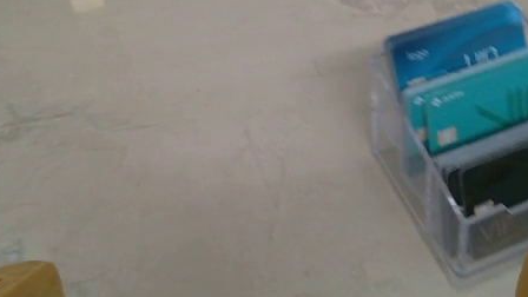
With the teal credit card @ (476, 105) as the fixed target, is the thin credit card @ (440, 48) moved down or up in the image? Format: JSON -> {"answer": "down"}
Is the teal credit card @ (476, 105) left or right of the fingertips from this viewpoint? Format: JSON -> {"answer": "right"}
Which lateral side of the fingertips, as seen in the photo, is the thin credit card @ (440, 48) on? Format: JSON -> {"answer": "right"}
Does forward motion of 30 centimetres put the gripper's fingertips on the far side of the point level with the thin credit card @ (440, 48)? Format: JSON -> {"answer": true}
